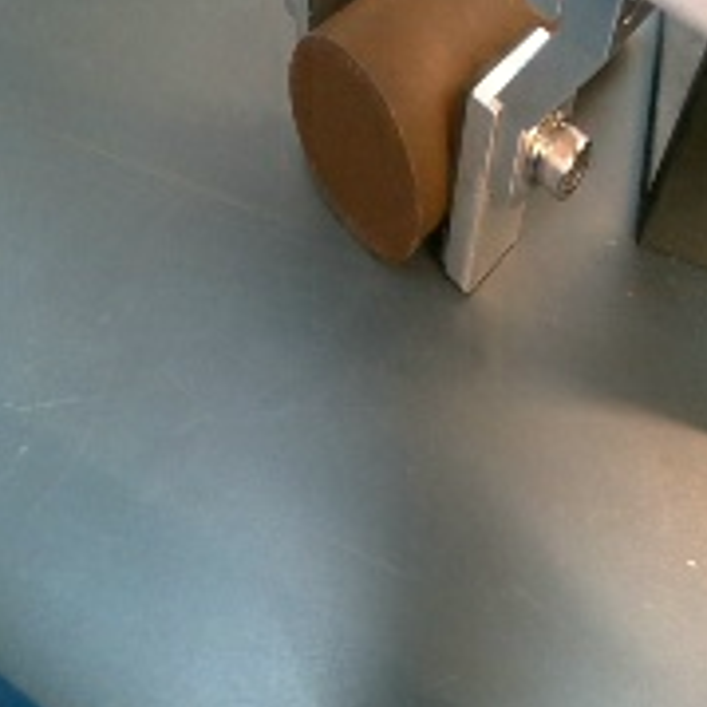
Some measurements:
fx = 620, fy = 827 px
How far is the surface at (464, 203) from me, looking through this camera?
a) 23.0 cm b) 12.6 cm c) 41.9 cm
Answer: b
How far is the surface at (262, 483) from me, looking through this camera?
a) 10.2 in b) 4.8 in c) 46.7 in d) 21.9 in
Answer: b
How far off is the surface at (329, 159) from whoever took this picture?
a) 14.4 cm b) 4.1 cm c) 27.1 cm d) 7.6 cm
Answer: a
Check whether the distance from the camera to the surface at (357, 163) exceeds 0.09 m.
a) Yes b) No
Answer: a
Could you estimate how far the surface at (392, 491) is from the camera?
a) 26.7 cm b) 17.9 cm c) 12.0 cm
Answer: c
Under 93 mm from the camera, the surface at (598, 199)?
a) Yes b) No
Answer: b
